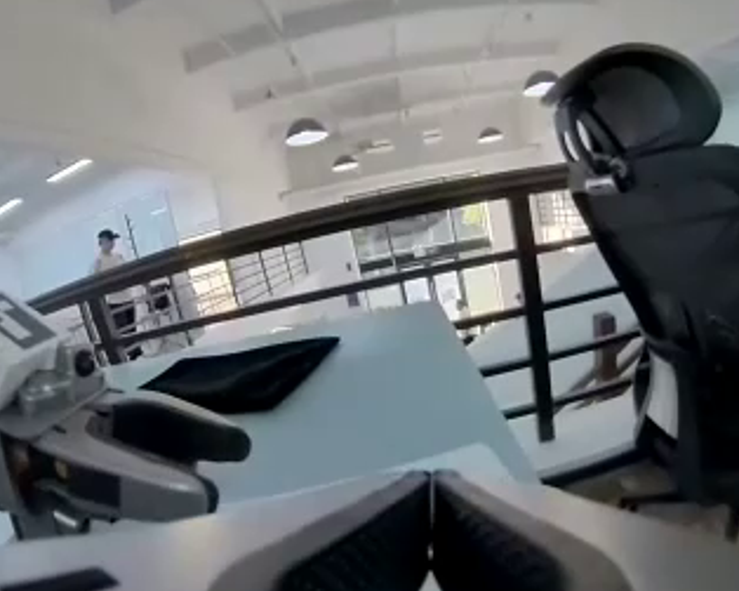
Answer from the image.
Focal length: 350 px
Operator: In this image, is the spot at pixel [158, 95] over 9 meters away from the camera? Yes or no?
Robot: No
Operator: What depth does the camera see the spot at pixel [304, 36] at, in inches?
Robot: 154.4 inches
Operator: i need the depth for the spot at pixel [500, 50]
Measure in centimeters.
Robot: 453.3 centimeters
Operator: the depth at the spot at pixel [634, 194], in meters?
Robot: 0.418 meters
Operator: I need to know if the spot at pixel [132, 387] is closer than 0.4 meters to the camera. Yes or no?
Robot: No
